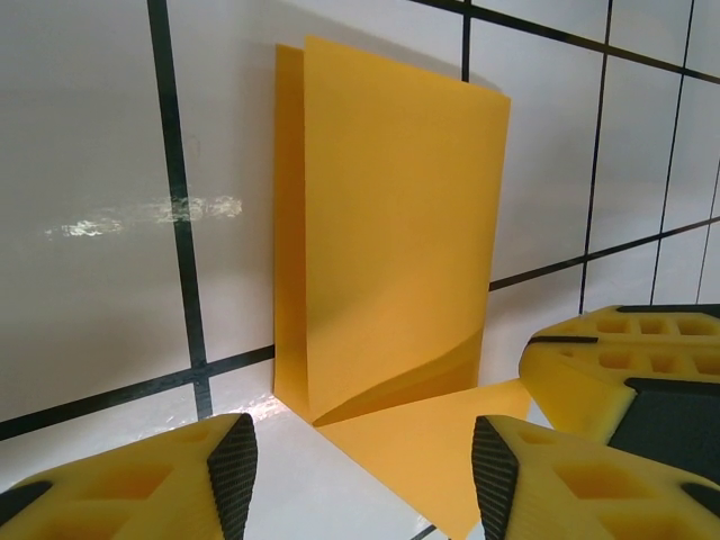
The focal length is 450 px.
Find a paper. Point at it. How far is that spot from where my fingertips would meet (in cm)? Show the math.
Where the fingertips would meet: at (364, 434), depth ≈ 9.4 cm
Paper: at (390, 146), depth ≈ 13.2 cm
Forward = object depth - fingertip depth = 13.2 - 9.4 = 3.8 cm
Right of the fingertips ≈ 0.8 cm
Down from the fingertips ≈ -7.2 cm
Total distance = √(forward² + right² + down²) = √(3.8² + 0.8² + (-7.2)²) = 8.2 cm
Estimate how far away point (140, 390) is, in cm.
10.5
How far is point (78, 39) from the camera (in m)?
0.086
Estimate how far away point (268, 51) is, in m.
0.109
